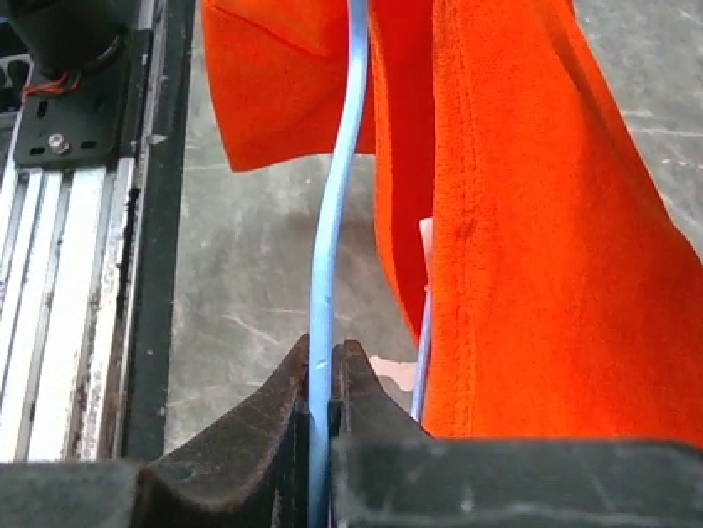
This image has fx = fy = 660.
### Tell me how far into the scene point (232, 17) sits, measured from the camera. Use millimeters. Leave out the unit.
236

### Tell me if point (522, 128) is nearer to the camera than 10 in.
yep

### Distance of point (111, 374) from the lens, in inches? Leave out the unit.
14.7

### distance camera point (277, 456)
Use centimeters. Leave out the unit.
8.0

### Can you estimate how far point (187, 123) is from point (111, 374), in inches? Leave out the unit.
6.8

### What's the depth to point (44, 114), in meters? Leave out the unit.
0.453

